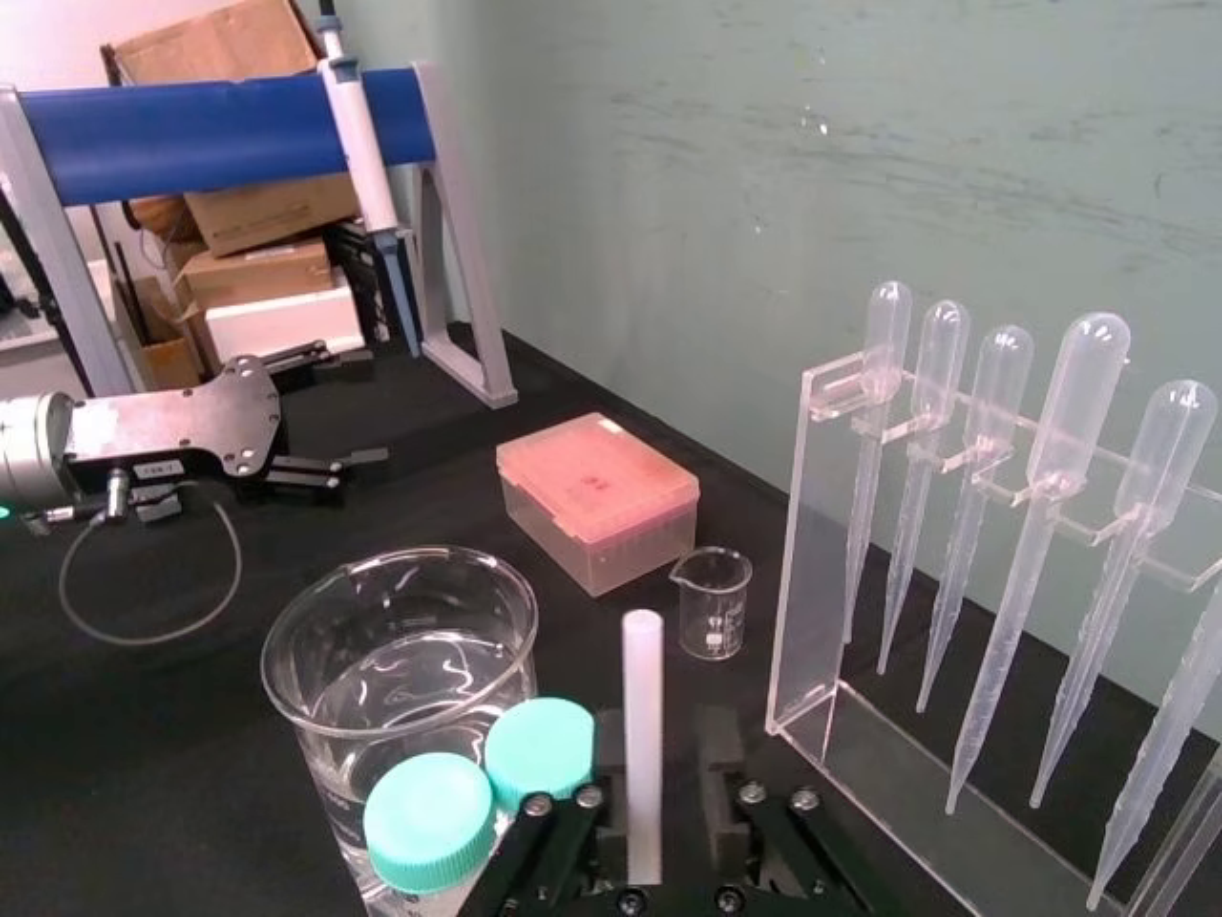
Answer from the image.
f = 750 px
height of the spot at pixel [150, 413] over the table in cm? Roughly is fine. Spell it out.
fourteen centimetres
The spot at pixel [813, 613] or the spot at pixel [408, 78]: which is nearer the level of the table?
the spot at pixel [813, 613]
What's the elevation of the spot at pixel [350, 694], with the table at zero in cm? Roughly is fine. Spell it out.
eight centimetres
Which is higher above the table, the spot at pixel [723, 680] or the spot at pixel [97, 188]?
the spot at pixel [97, 188]
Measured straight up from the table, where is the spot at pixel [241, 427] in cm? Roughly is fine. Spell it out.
thirteen centimetres
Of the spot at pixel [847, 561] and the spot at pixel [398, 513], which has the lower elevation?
the spot at pixel [398, 513]
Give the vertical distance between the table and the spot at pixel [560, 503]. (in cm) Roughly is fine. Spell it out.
five centimetres
